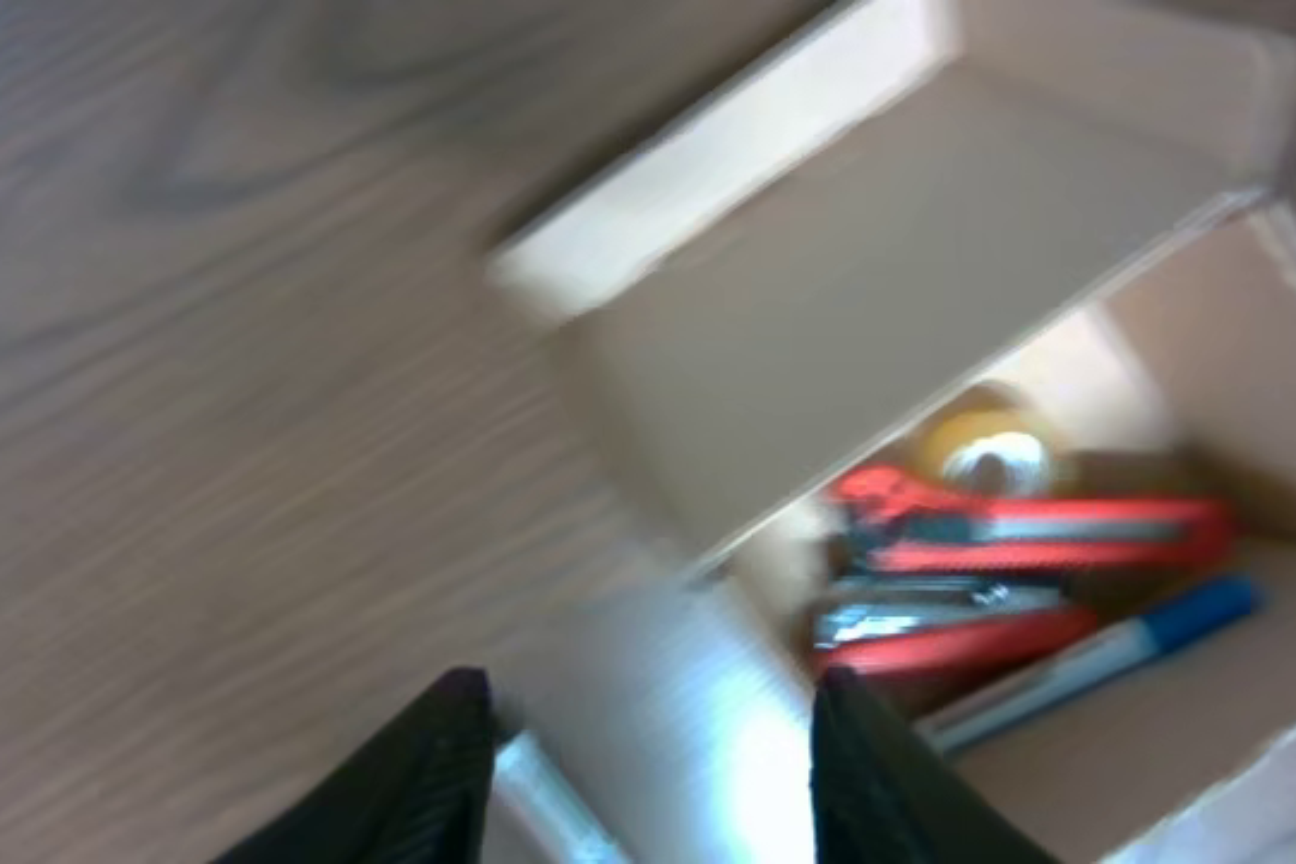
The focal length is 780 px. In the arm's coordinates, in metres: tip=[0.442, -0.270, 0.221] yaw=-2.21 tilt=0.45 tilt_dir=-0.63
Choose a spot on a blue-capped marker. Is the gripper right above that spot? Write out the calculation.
Blue-capped marker: pixel (1220, 601)
Spot straight below the gripper: (640, 513)
Offset right in the image ~ 0.207 m
Offset up in the image ~ -0.024 m
Image right, in the arm's axes = (cos(yaw), sin(yaw)) = (cos(-2.21), sin(-2.21)) = (-0.597, -0.803)
Image up, in the arm's axes = (-sin(yaw), cos(yaw)) = (0.803, -0.597)
Move = offset right * image right + offset up * image up = 0.207 * (-0.597, -0.803) + (-0.024) * (0.803, -0.597) = (-0.143, -0.152) m
New position = tip + move = (0.442, -0.270) + (-0.143, -0.152) = (0.299, -0.422) m
Distance to move = sqrt((-0.143)**2 + (-0.152)**2) = 0.209 m
Lined up (within 0.02 m)? 0.209 >= 0.02, so no
